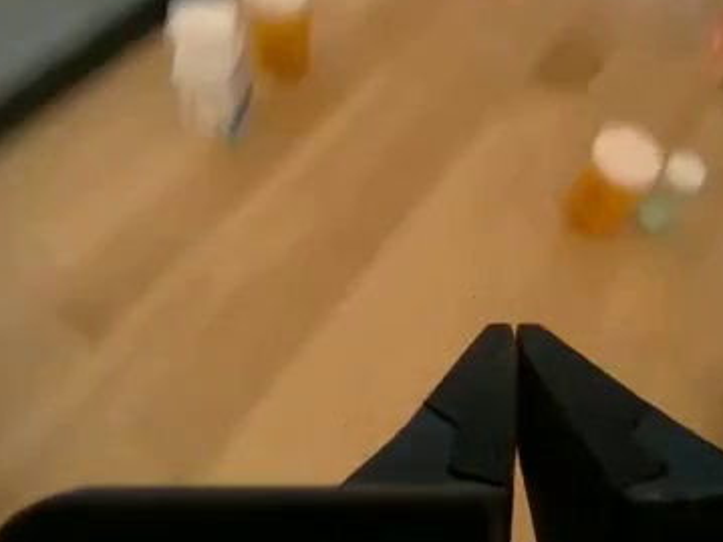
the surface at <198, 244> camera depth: 43 cm.
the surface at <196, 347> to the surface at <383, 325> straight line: 11 cm.
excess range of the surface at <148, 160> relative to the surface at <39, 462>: 9 cm.
